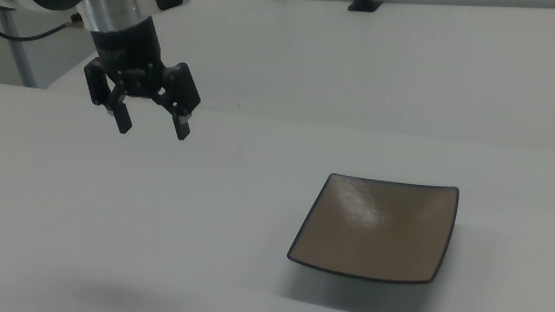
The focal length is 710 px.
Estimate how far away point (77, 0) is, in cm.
73.8
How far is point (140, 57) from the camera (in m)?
0.85
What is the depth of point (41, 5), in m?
0.71
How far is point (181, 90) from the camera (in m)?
0.86
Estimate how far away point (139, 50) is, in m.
0.84
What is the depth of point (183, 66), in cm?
86.7
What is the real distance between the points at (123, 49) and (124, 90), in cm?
8.3
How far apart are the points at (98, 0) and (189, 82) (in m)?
0.15
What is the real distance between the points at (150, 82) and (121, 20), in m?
0.10
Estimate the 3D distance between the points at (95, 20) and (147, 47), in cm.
7.1
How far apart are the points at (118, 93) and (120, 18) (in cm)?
12.7
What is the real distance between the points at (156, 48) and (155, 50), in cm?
0.5
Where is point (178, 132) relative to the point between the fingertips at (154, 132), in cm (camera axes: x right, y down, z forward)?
3.7, 0.1, -3.4
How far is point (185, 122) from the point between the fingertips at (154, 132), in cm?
6.1
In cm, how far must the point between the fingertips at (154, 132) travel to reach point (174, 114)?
6.5
